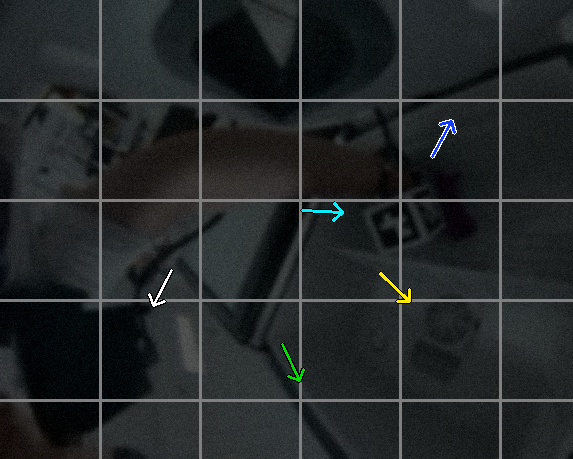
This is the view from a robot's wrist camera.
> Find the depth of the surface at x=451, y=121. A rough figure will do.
8 inches
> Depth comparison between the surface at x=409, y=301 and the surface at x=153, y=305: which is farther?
The surface at x=153, y=305
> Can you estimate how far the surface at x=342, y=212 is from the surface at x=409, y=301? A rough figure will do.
8 inches
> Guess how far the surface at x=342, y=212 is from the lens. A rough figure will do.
14 inches
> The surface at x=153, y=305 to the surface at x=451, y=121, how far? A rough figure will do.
151 inches
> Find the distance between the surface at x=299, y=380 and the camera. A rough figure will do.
8 inches
